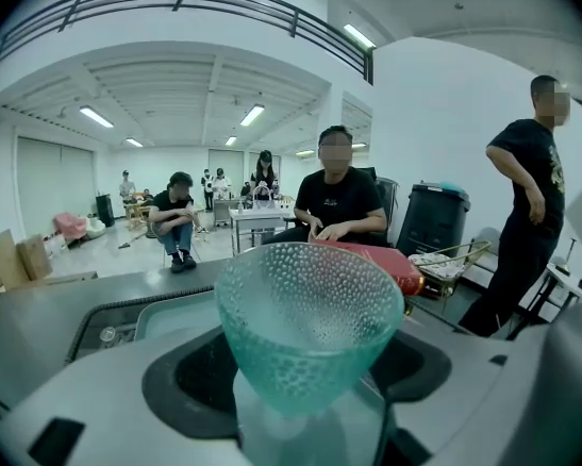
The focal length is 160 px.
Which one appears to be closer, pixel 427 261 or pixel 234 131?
pixel 427 261

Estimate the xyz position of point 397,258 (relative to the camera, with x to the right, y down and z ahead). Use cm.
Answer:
(28.0, 6.3, 37.2)

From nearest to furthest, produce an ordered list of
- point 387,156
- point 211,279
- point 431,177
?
point 211,279, point 431,177, point 387,156

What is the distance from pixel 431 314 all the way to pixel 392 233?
2.206 meters

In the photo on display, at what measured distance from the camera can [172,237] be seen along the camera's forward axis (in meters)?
1.493

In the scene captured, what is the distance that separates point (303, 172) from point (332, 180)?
5.297m

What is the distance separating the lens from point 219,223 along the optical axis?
4.011m

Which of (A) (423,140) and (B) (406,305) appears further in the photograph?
(A) (423,140)

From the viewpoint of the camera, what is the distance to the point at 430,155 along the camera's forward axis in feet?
5.184

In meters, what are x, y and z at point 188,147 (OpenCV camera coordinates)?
(-3.701, -3.148, 4.976)

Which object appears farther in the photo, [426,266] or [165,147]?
[165,147]

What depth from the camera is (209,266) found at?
160.5 cm

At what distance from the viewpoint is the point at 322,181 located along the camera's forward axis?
969 mm

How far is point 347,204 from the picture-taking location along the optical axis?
89.8 cm

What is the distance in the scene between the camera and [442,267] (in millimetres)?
791

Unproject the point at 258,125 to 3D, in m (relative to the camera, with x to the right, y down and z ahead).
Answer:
(-0.943, -3.075, 4.096)

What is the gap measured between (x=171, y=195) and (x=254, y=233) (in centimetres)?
107.6

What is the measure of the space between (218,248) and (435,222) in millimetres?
3020

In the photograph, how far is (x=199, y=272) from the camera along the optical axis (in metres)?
1.468

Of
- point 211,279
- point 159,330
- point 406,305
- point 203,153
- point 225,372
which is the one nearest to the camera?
point 225,372

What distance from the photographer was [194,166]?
526.3 cm

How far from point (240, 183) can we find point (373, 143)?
16.346 ft

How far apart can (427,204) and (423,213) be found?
8.6 cm
